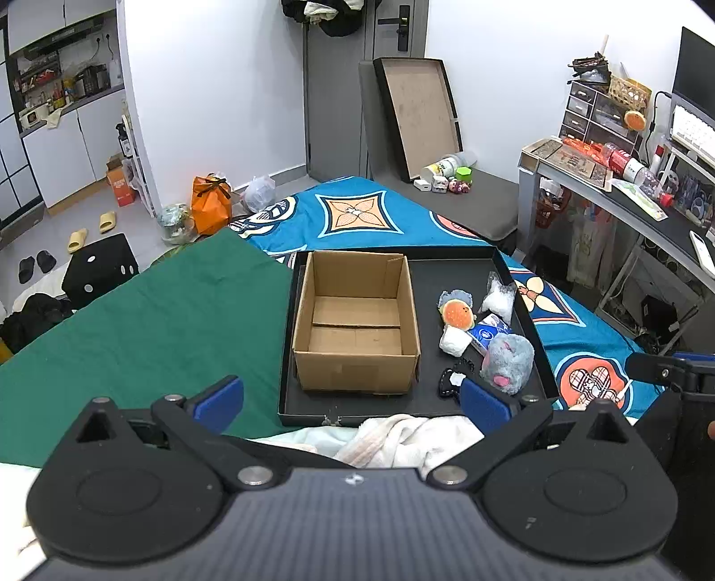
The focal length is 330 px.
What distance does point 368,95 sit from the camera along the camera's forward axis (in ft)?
2.801

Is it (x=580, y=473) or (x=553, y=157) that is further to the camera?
(x=553, y=157)

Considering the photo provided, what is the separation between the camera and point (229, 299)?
1.966 ft

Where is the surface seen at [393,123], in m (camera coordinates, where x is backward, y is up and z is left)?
(-0.911, 0.533, -0.125)

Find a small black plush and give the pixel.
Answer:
(449, 381)

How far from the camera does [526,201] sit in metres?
0.695

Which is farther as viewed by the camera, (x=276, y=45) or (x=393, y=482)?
(x=276, y=45)

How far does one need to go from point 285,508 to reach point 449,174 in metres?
1.099

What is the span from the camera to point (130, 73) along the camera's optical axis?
3.074 feet

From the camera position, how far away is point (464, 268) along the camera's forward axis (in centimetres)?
64.8

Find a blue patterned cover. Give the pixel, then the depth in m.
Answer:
(357, 214), 0.792 m

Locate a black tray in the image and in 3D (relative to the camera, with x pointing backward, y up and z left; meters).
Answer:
(425, 277), at (-0.630, 0.040, -0.140)

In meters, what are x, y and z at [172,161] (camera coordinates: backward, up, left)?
(-1.335, 0.661, 0.863)

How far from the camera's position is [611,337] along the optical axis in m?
0.520

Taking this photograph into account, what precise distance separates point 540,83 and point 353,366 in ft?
3.435

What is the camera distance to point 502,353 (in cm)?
43.8

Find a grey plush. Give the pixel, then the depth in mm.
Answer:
(510, 357), 432 mm

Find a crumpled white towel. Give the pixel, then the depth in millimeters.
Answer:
[402, 439], 369 millimeters

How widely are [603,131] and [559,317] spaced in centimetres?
54.7

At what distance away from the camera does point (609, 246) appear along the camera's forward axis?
0.740m

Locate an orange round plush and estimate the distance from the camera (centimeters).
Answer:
(456,313), 52.6 centimeters

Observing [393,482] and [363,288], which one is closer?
[393,482]

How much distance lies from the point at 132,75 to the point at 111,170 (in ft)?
2.921
